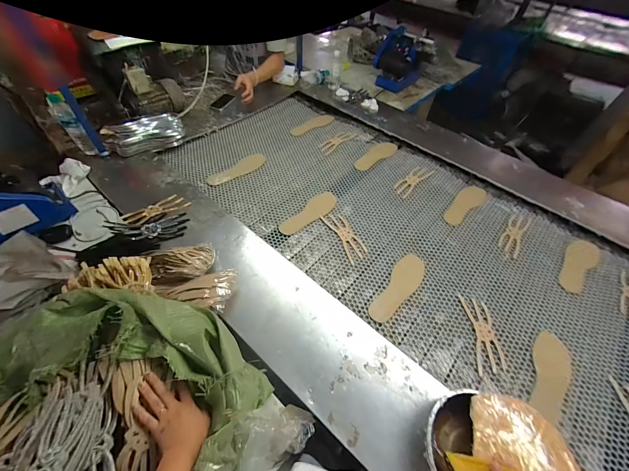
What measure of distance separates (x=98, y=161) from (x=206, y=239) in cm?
60.9

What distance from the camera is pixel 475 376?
2.192 ft

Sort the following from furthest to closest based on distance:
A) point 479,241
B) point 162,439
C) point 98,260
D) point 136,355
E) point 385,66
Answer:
point 385,66, point 479,241, point 98,260, point 136,355, point 162,439

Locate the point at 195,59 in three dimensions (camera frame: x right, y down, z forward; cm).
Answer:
(-66.1, -97.4, 149.1)

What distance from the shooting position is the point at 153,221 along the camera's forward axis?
33.38 inches

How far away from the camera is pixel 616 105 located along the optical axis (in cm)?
158.4

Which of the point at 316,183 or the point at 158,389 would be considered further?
the point at 316,183

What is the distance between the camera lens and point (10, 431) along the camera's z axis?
46.9cm

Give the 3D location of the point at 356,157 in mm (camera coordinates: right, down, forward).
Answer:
(184, -341, 1182)

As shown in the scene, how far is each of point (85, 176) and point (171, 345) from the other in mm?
814

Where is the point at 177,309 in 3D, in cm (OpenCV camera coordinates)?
(-30.1, 16.3, 59.2)

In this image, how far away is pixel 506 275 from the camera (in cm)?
84.1

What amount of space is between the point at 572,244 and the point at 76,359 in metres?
1.42

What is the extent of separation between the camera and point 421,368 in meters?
0.65

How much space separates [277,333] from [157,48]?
1.32 metres

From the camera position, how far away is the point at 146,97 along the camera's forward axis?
115.2 centimetres

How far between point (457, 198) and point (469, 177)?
6.47 inches

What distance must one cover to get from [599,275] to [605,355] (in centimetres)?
28.1

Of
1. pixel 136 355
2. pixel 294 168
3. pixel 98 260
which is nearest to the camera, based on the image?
pixel 136 355

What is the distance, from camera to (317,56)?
1.77m

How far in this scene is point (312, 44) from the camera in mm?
1897

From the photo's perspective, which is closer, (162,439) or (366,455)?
(162,439)
